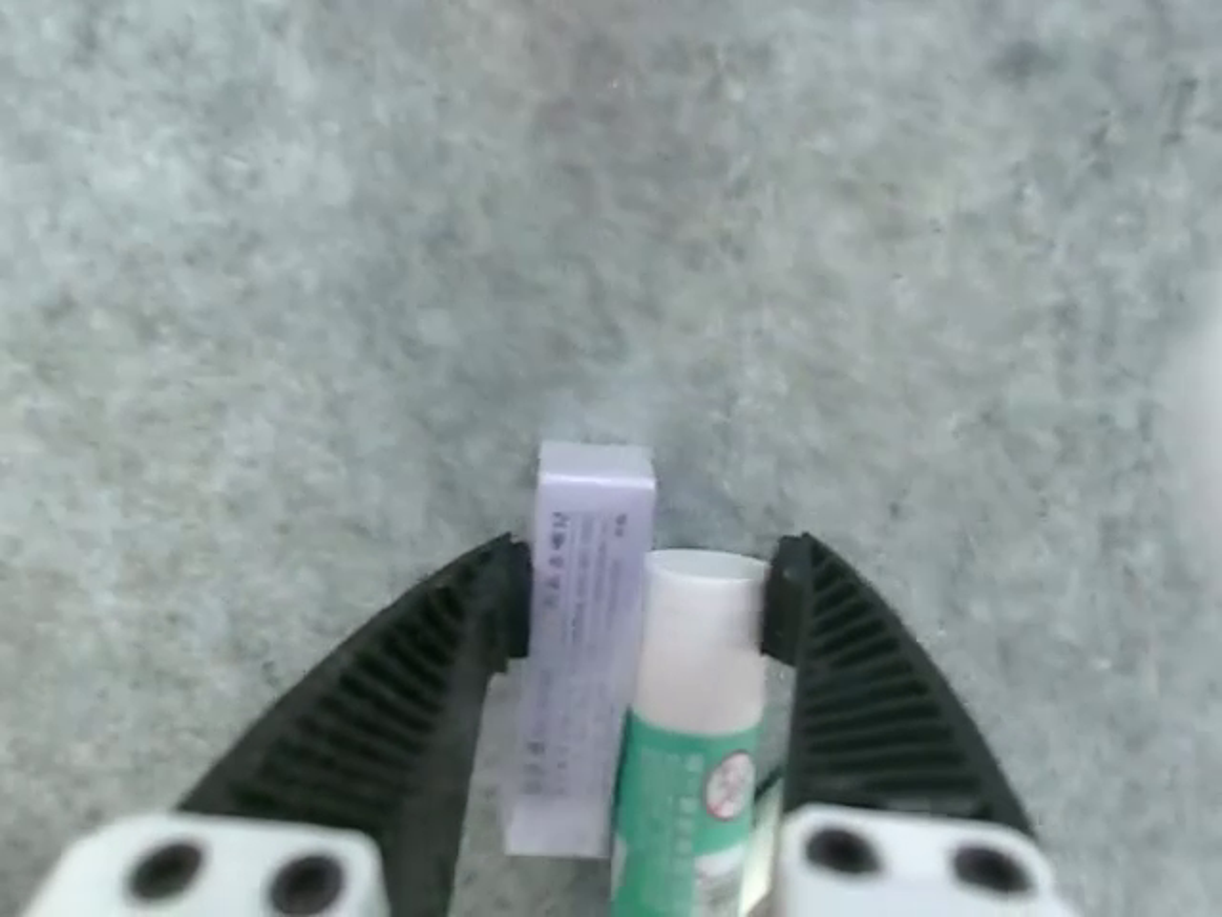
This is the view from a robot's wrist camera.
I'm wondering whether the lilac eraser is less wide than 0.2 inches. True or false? False.
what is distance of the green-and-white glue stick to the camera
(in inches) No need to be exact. 5 inches.
